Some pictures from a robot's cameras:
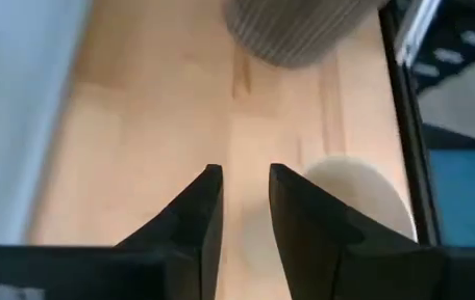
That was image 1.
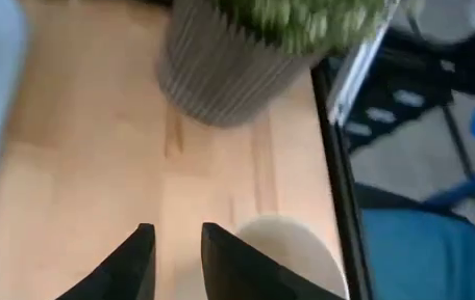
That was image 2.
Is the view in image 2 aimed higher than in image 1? yes
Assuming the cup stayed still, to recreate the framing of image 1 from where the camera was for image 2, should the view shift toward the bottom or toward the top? toward the bottom
